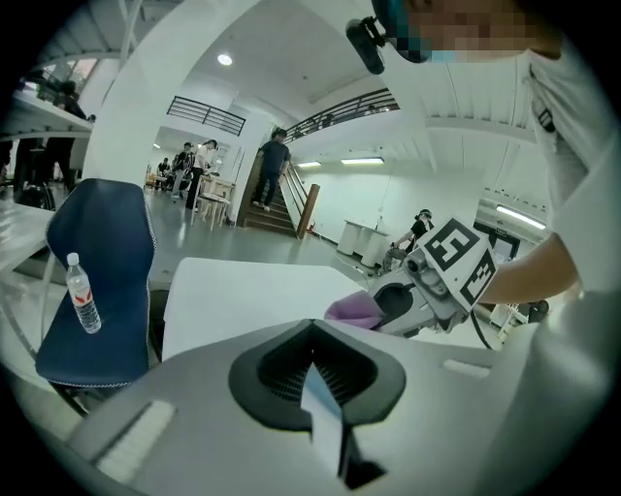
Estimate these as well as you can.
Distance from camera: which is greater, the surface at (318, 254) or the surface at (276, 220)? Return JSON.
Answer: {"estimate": "surface at (276, 220)"}
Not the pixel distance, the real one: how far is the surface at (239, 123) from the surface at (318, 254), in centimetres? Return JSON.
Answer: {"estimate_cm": 524}
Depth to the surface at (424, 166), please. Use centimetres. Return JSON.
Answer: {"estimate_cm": 227}
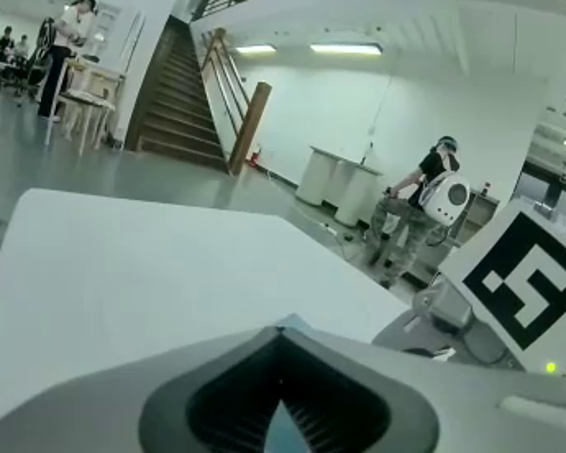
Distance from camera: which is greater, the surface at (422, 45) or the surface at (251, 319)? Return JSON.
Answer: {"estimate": "surface at (422, 45)"}
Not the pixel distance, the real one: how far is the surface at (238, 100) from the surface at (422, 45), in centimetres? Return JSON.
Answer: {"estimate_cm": 262}
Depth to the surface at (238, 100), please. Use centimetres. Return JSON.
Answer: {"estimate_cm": 337}
